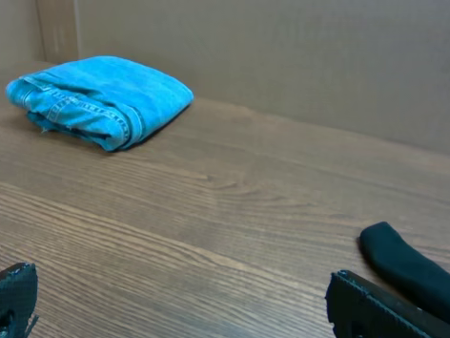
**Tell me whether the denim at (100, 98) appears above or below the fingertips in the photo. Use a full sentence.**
The denim at (100, 98) appears above the fingertips in the photo.

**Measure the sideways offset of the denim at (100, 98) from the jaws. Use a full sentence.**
The TCP must translate sideways to align with the denim at (100, 98), by 0.118 m to the left.

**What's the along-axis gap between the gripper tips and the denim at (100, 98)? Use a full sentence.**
The approach depth from the fingertips to the denim at (100, 98) is about 0.358 m.

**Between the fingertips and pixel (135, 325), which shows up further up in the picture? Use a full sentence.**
In the picture, the fingertips appear further up.

